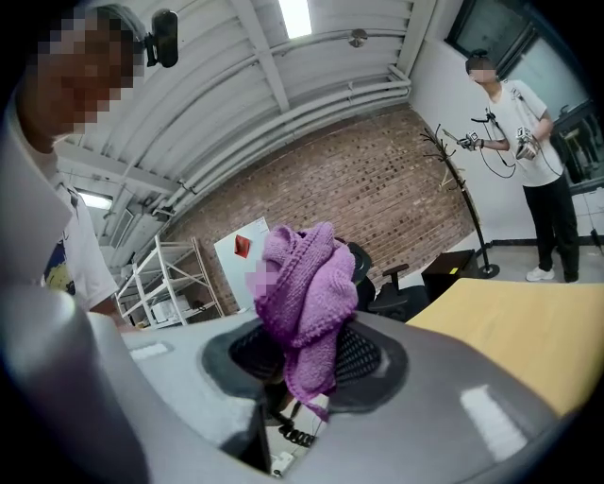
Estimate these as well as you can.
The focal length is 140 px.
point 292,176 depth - 1.65 m
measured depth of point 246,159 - 1.56 m
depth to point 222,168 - 1.50 m
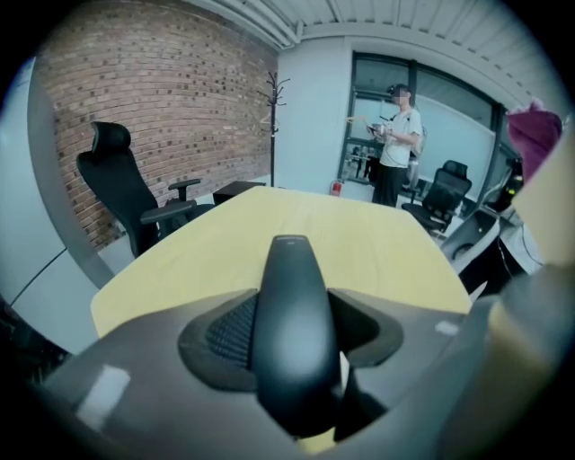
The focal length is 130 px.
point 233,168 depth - 1.61 m
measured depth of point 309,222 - 0.31 m
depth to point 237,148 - 1.55 m
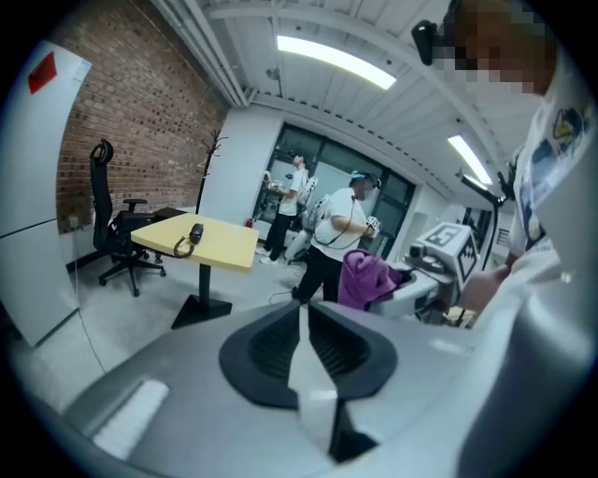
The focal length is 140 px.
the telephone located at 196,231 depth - 0.55 m
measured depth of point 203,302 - 0.87 m
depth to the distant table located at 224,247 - 0.63 m
